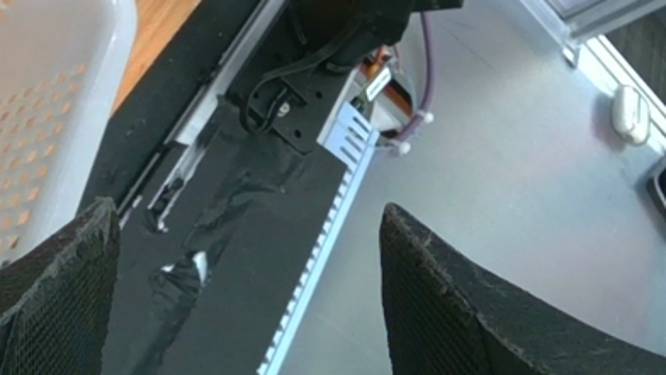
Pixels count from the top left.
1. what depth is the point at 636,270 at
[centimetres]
About 75.2 centimetres
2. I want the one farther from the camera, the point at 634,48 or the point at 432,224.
The point at 634,48
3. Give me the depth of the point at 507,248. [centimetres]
About 63.0 centimetres
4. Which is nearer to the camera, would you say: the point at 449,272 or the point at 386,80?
The point at 449,272
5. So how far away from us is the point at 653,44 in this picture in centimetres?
About 300.1 centimetres
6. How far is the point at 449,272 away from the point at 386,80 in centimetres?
About 48.7 centimetres
